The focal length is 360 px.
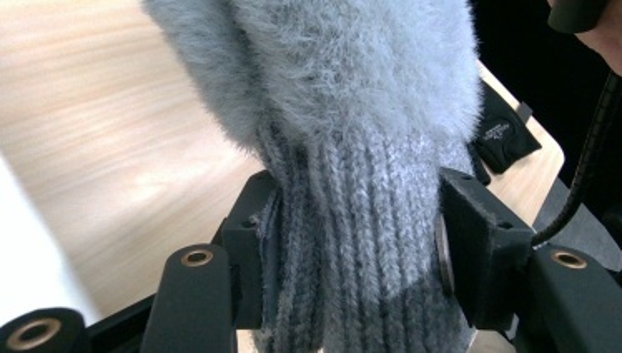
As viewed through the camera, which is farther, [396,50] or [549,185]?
[549,185]

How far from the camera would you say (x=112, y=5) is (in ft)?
0.977

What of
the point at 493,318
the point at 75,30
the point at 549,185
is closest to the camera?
the point at 493,318

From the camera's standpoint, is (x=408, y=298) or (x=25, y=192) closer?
(x=408, y=298)

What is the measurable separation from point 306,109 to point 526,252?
53 mm

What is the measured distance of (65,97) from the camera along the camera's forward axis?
24.7 cm

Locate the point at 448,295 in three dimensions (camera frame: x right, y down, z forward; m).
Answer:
(0.032, 0.027, 0.082)

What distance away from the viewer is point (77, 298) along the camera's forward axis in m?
0.198

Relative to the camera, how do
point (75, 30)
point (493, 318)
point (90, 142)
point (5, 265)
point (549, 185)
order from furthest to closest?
point (549, 185) > point (75, 30) > point (90, 142) > point (5, 265) > point (493, 318)

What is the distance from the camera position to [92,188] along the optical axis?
8.94 inches

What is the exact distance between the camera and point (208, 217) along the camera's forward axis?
247 mm

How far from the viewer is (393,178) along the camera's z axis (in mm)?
79

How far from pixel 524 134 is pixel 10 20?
501mm

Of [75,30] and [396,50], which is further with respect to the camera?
[75,30]

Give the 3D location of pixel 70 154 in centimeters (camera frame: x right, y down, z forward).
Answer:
(-15.0, -1.4, 23.2)

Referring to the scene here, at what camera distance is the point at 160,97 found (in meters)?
0.276

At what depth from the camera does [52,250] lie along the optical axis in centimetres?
20.4

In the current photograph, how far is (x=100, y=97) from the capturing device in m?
0.257

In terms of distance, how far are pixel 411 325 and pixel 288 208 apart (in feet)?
0.126

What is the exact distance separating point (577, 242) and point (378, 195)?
1817mm

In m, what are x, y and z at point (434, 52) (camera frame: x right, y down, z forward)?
(0.031, -0.031, 0.088)

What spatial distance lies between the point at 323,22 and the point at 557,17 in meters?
0.186

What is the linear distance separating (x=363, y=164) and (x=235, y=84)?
39mm
